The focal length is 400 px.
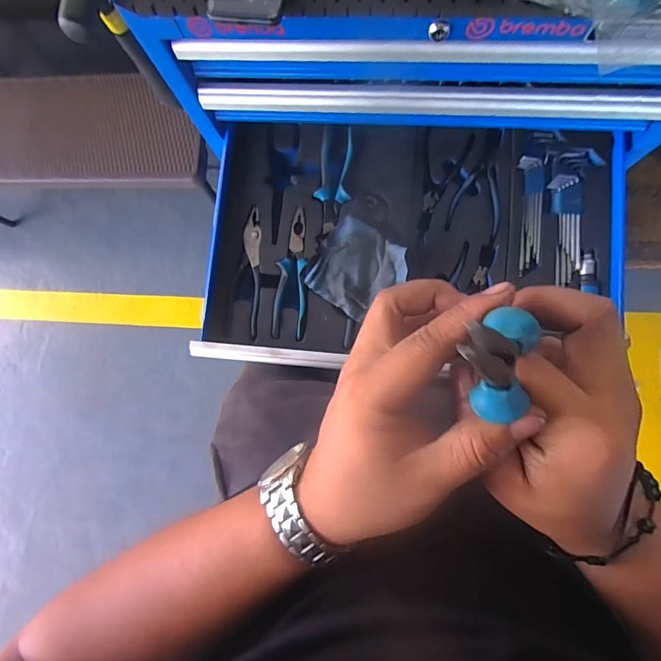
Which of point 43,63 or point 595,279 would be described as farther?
point 43,63

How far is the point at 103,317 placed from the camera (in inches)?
54.33

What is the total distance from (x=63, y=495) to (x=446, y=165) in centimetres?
162.6

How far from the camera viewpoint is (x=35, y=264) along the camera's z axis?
57.16 inches

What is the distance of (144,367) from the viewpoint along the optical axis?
1.365 m

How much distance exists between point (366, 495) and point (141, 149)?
1.083 m

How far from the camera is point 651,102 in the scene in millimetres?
486

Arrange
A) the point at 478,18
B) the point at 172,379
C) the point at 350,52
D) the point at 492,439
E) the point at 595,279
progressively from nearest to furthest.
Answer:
the point at 492,439 < the point at 478,18 < the point at 350,52 < the point at 595,279 < the point at 172,379

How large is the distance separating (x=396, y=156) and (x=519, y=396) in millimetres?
527

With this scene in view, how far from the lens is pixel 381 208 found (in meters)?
0.600

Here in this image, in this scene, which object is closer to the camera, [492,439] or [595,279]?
[492,439]

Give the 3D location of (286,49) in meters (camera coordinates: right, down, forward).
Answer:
(-0.049, -0.313, 0.436)

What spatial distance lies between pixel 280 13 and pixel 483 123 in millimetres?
356

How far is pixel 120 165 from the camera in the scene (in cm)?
100.5

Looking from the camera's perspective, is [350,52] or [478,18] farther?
[350,52]

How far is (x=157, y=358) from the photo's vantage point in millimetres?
1367

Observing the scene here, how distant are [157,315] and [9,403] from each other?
0.673 metres

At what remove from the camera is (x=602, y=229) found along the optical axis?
571 mm

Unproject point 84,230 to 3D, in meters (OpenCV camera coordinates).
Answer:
(-0.885, -0.361, 1.412)

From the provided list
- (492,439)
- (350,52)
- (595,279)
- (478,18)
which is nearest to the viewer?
(492,439)

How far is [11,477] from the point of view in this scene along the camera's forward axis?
1.383 metres

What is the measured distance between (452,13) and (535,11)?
7.6 centimetres

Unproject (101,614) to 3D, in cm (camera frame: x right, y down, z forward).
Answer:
(-13.9, 17.2, 24.1)
